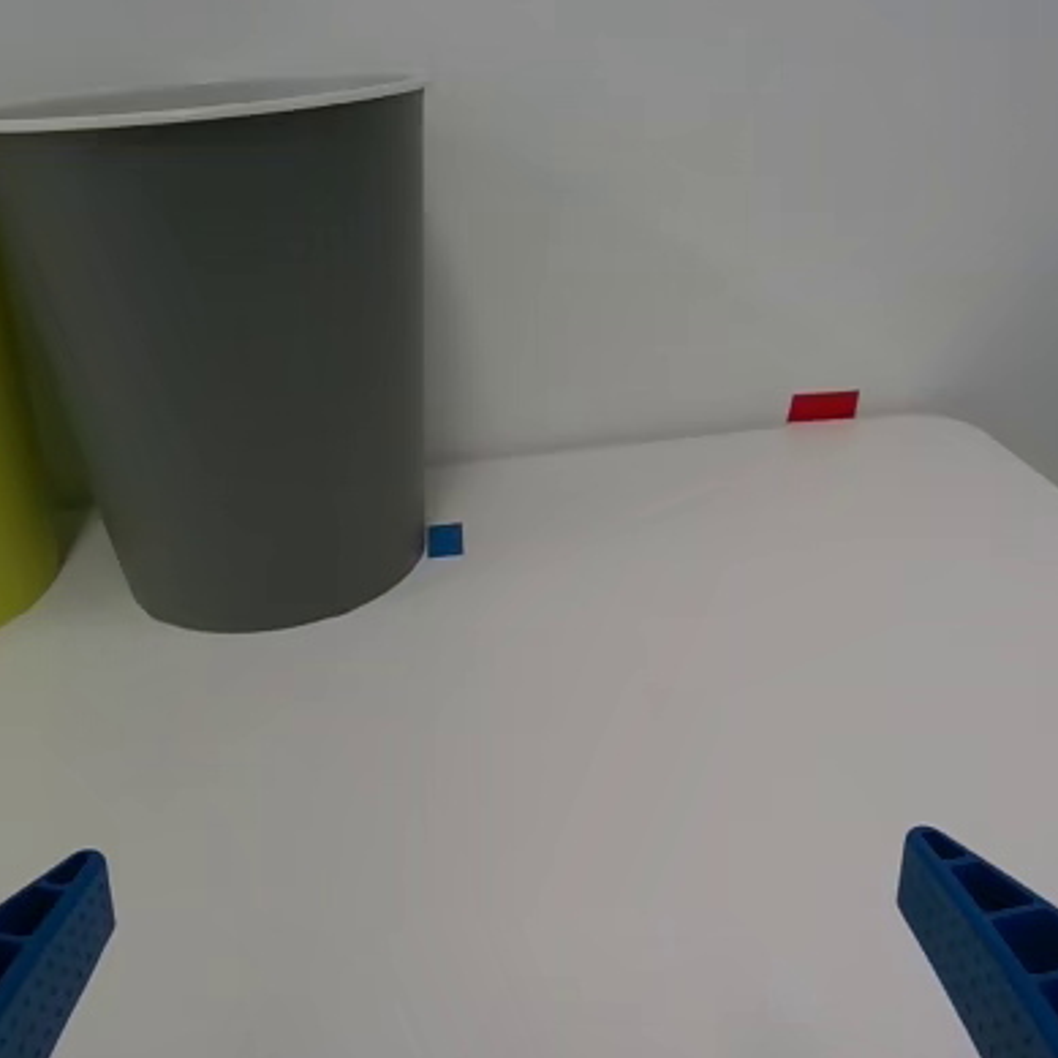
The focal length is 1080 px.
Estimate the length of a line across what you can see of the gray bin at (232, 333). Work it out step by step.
Real size ≈ 27.8 cm
Edge pixels: (185, 89), (205, 627)
Size in the image = √((205 - 185)² + (627 - 89)²) = 538 px
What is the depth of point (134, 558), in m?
0.51
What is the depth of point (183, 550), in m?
0.49
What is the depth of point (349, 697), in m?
0.45
